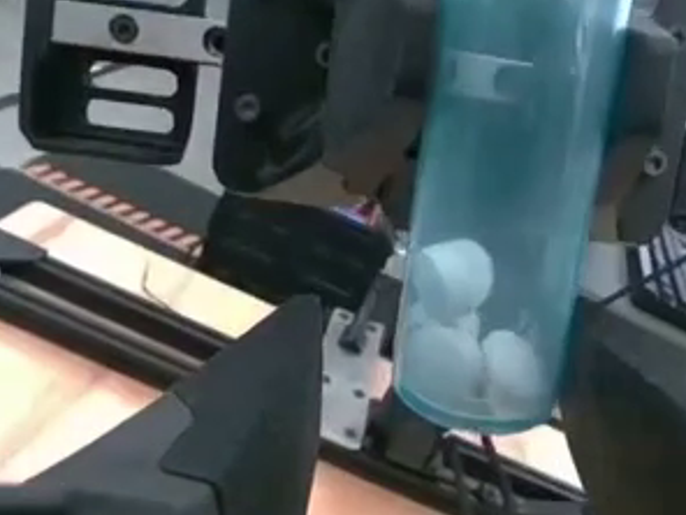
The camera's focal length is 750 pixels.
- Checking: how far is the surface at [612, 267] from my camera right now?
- It's roughly 39.9 inches from the lens.
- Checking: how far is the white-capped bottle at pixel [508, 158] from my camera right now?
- It's roughly 3.3 inches from the lens.
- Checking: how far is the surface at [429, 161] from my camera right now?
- It's roughly 3.5 inches from the lens.
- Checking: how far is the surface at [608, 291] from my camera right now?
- It's roughly 37.3 inches from the lens.
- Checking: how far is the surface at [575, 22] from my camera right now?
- It's roughly 3.1 inches from the lens.
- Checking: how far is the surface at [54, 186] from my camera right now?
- It's roughly 97.6 inches from the lens.
